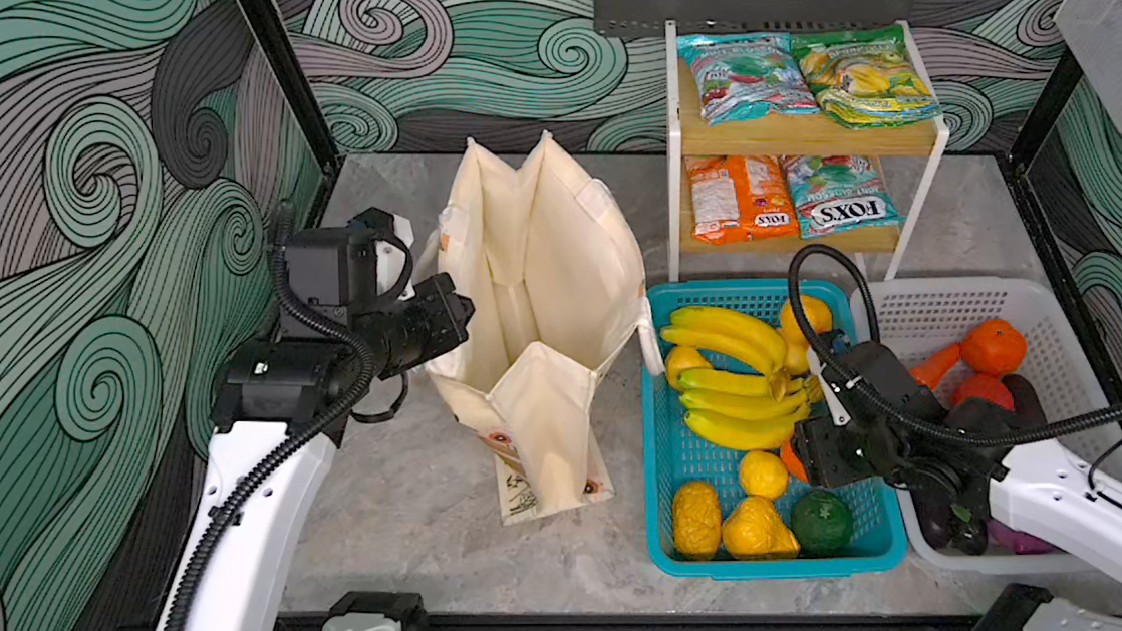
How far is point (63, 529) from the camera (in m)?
0.715
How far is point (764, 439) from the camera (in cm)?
90.0
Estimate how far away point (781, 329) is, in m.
0.935
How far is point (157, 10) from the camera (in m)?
0.852
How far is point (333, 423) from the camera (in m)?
0.463
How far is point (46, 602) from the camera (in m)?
0.692
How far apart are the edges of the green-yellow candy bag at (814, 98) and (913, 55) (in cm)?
13.7
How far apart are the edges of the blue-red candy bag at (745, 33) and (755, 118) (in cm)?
12.6
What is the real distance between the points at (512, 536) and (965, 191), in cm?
86.8
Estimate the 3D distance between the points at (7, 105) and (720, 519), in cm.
80.2
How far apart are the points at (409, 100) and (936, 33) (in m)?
0.831
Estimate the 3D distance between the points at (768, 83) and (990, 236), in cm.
56.4
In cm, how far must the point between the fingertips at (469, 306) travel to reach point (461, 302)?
2.0
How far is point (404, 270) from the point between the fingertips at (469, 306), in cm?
14.2
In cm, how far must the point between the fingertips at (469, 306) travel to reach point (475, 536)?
29.7
